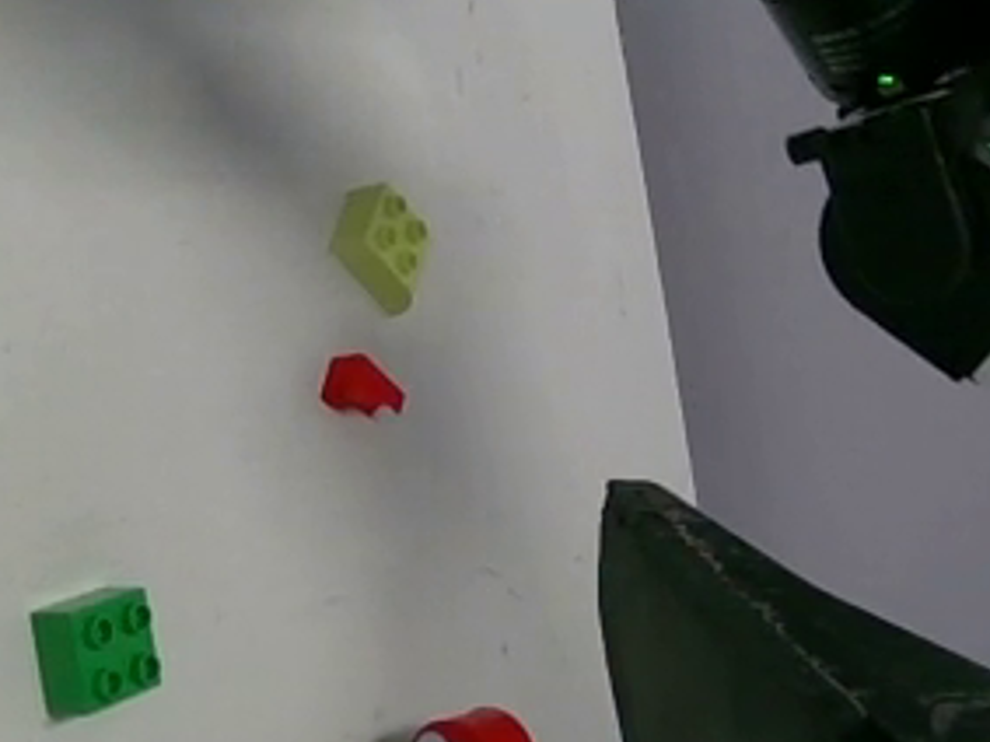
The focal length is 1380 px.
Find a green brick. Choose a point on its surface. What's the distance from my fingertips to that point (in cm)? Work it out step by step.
Where the fingertips would meet: pixel (242, 507), depth ≈ 14.9 cm
Green brick: pixel (96, 638), depth ≈ 40.9 cm
Ahead = object depth - fingertip depth = 40.9 - 14.9 = 26.0 cm
Right of the fingertips ≈ -5.3 cm
Down from the fingertips ≈ 6.8 cm
Total distance = sqrt(ahead^2 + right^2 + down^2) = sqrt(26.0^2 + (-5.3)^2 + 6.8^2) = 27.4 cm
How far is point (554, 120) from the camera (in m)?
0.722
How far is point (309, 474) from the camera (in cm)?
53.0
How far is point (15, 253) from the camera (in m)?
0.432
